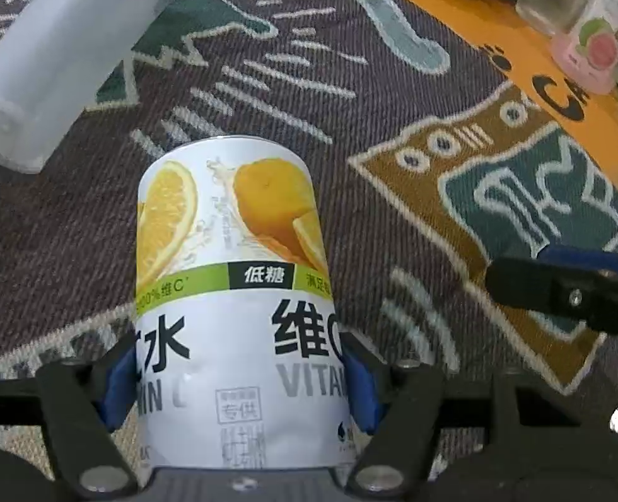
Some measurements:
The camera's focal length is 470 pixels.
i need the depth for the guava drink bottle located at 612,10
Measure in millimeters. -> 358
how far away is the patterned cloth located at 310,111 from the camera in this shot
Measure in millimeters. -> 270
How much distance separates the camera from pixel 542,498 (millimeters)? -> 54
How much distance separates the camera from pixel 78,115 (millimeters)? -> 225
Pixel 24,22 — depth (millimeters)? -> 177
